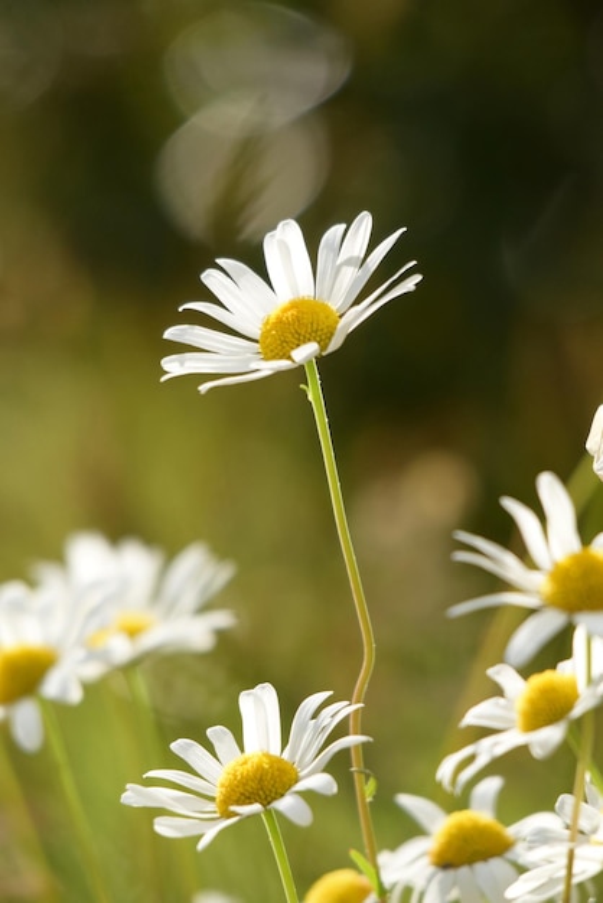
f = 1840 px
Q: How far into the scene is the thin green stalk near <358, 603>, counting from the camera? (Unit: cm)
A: Somewhere near 29.6 cm.
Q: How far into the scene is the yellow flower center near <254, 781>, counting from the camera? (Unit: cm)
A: Somewhere near 30.0 cm.
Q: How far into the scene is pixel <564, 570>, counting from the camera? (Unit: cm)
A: Somewhere near 31.4 cm.
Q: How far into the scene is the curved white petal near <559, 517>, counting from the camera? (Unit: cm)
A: Somewhere near 33.3 cm.
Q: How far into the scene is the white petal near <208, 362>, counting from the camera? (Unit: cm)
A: Somewhere near 32.7 cm.
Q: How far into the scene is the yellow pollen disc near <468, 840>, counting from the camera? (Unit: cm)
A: Somewhere near 32.2 cm.
